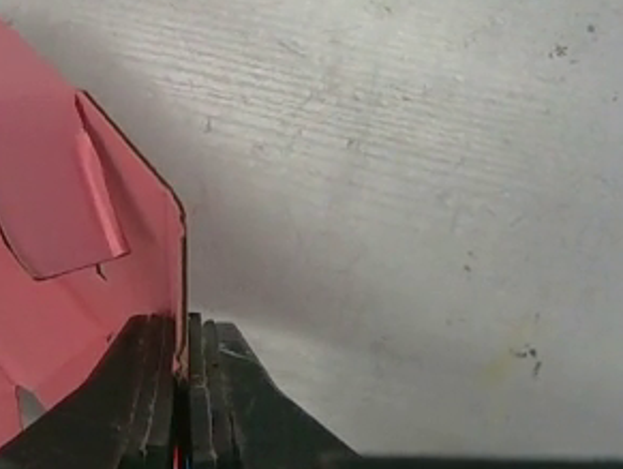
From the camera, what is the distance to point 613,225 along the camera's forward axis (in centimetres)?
24.0

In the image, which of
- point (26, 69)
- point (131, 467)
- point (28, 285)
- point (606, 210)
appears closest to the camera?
point (131, 467)

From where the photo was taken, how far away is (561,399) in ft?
0.79

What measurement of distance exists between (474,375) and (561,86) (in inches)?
3.28

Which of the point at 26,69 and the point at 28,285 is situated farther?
the point at 28,285

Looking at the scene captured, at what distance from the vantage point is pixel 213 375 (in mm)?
109

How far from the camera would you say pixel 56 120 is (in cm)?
14.3

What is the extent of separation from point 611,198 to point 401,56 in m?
0.07

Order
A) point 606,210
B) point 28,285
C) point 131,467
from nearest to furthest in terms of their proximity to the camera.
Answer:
point 131,467, point 28,285, point 606,210

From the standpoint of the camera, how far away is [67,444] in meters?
0.08

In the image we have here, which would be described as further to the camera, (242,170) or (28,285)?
(242,170)

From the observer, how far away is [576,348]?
240mm

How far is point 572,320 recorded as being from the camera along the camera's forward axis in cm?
24.1

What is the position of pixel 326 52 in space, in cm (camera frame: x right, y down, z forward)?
(0.4, -5.4, 25.2)

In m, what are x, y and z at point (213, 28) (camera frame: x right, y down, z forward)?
(-0.031, -0.063, 0.256)

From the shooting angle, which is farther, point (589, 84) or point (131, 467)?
point (589, 84)

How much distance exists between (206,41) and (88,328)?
10.4 centimetres

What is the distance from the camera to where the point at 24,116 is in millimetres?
141

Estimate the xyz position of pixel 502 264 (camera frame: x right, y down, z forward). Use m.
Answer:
(0.052, 0.008, 0.243)

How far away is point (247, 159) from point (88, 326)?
0.264 ft

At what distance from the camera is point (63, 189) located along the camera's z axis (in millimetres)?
143

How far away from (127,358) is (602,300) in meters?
0.16
